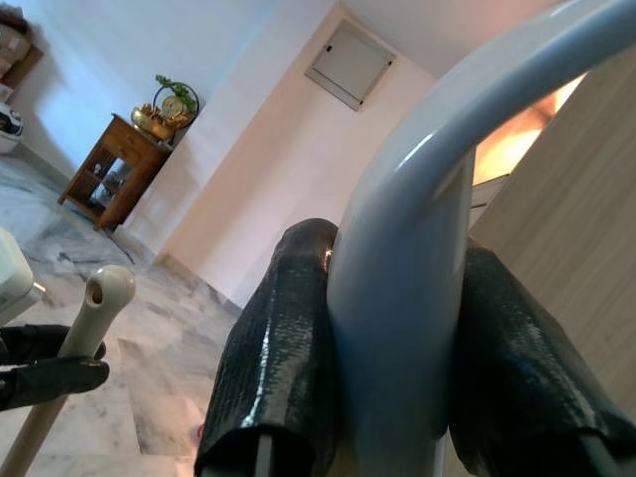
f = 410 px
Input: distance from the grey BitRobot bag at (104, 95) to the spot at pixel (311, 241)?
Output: This image doesn't seem to have a grey BitRobot bag in it.
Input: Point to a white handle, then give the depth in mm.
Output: (418, 228), 57 millimeters
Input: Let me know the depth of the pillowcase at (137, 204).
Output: I can't spot any pillowcase.
